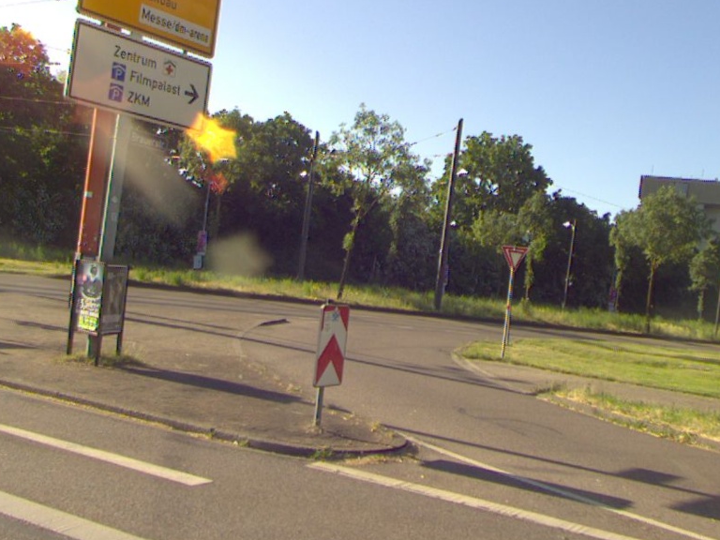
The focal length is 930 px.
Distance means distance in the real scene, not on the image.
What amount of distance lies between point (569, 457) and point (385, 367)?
8080mm

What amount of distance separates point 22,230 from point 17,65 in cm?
1100

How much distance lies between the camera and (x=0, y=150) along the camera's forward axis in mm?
54359

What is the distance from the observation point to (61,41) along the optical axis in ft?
35.5

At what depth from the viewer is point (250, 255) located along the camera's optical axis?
223 ft

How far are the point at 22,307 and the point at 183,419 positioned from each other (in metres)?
13.3

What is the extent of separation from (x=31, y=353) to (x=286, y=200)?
5604cm

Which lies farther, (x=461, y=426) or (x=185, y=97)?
(x=185, y=97)

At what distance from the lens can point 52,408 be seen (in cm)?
906

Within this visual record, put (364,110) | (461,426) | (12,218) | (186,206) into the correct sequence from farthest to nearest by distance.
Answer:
(186,206), (12,218), (364,110), (461,426)

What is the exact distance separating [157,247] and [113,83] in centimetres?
5387

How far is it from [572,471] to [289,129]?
62.1 metres

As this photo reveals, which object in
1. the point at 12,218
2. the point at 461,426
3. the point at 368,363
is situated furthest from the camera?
the point at 12,218

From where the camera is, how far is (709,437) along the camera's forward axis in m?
12.4

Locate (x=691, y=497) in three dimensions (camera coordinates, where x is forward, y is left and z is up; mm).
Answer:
(8468, -3009, -1990)

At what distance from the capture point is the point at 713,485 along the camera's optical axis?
944cm

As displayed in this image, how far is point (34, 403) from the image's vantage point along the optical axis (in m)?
9.11

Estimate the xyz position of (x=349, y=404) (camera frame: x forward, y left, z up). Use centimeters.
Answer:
(1165, 15, -163)

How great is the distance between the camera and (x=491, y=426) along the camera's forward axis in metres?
11.6

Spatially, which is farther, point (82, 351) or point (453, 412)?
point (82, 351)

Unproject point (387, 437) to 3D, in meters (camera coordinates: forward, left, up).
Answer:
(9.18, -0.27, -1.60)

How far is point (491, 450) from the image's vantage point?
9.70 m

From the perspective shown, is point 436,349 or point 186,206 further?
point 186,206
